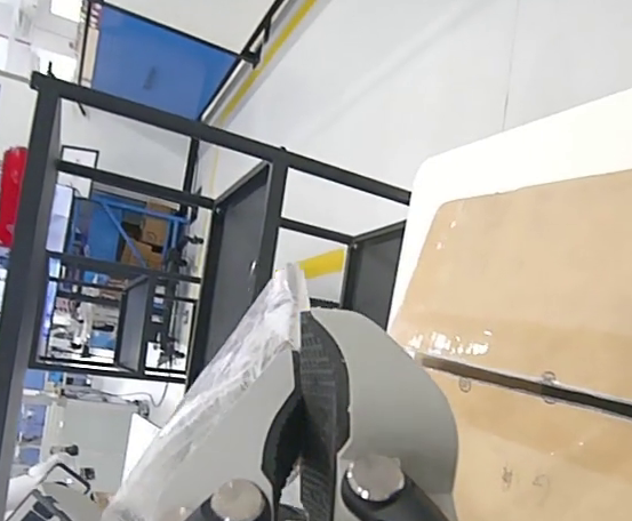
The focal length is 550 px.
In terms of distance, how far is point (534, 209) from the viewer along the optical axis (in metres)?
0.33

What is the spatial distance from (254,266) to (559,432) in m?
0.68

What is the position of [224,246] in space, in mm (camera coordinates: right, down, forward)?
(-192, -11, 1128)

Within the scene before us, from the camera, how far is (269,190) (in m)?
0.90

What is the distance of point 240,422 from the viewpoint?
10.1 cm

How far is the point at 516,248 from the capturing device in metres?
0.33

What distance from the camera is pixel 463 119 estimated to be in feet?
5.69

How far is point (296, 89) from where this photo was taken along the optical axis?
307.2 centimetres

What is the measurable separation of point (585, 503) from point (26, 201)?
715 millimetres

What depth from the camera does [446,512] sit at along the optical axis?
0.09 metres

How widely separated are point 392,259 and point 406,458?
1140mm

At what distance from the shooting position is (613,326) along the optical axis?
25.1 cm

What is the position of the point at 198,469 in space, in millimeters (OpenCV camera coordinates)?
(-21, 37, 91)

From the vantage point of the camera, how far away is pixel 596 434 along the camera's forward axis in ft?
0.80

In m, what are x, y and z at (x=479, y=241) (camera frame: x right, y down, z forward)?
(0.106, -0.007, 0.368)
